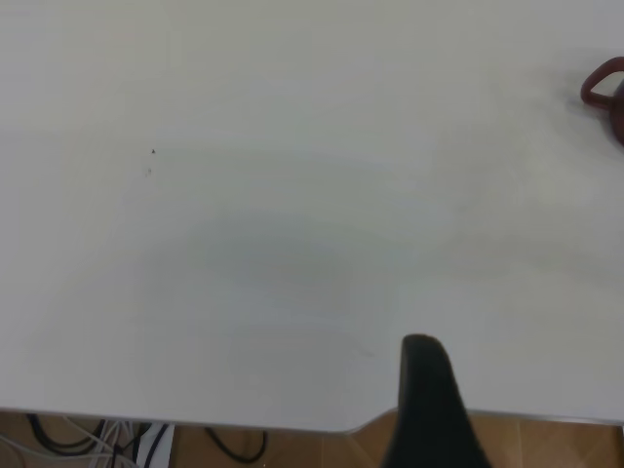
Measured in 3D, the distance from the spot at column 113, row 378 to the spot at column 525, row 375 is 300 mm.
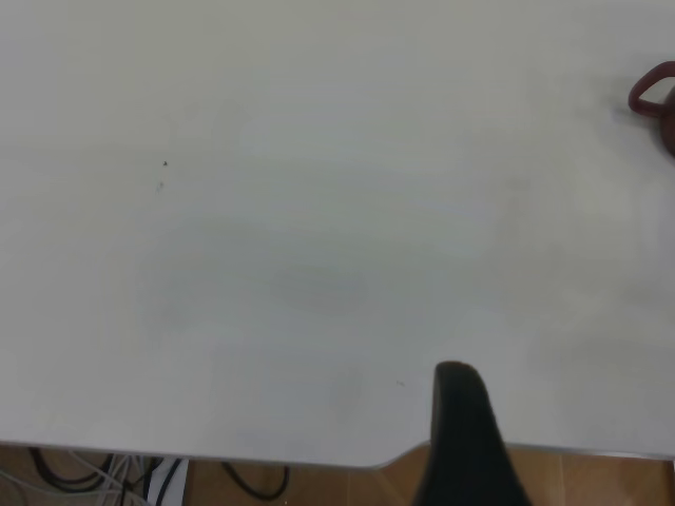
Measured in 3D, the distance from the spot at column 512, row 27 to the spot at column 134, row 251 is 378 mm.
